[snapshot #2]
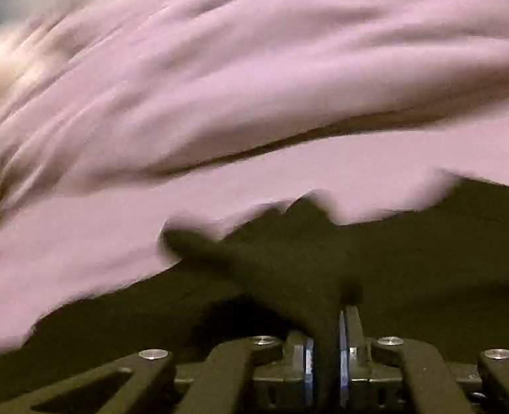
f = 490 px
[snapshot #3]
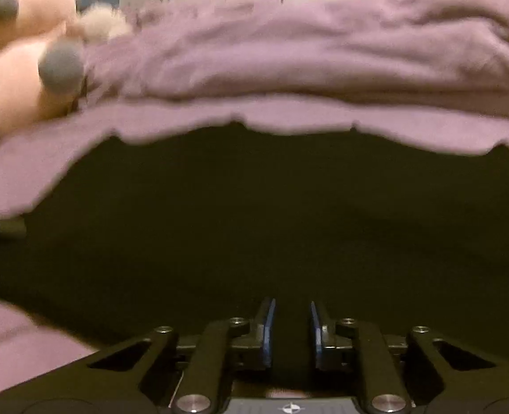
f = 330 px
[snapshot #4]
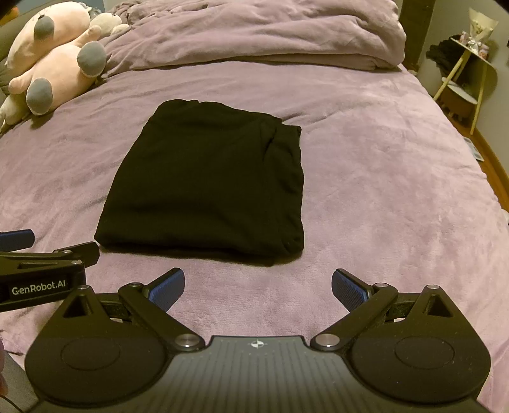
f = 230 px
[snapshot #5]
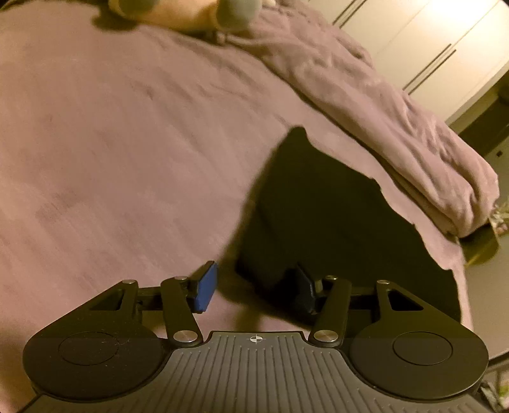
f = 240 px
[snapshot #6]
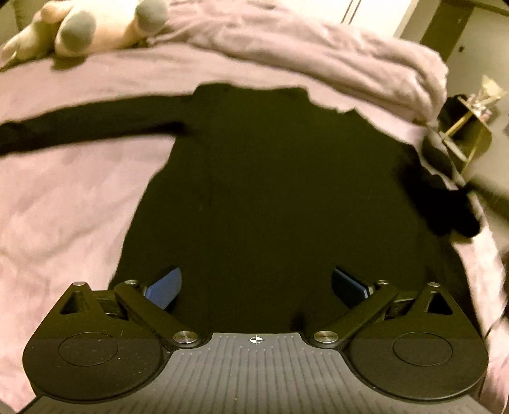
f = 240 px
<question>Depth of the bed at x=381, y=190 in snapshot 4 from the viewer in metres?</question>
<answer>0.284m.</answer>
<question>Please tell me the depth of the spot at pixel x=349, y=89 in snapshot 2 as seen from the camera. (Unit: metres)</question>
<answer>0.474m.</answer>
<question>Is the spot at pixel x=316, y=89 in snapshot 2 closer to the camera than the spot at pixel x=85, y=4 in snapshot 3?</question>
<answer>Yes.</answer>
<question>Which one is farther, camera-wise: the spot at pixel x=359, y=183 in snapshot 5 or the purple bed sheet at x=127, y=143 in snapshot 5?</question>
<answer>The spot at pixel x=359, y=183 in snapshot 5.</answer>
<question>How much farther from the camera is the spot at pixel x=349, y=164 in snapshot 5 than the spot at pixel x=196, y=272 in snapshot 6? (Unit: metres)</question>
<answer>0.220m.</answer>
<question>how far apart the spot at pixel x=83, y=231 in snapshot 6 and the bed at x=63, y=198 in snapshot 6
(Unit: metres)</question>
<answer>0.050m.</answer>
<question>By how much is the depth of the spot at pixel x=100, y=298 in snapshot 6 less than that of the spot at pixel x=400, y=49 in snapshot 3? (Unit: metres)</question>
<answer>0.358m.</answer>
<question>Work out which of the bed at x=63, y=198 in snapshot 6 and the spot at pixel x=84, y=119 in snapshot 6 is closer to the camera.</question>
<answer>The bed at x=63, y=198 in snapshot 6.</answer>
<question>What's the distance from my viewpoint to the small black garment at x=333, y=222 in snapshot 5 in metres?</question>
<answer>0.241m.</answer>
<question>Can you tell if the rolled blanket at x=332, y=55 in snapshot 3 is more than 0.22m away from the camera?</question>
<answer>Yes.</answer>
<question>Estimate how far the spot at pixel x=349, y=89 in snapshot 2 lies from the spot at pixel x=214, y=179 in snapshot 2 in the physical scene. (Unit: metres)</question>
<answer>0.161m.</answer>
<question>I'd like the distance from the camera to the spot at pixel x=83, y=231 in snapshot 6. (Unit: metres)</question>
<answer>0.165m.</answer>
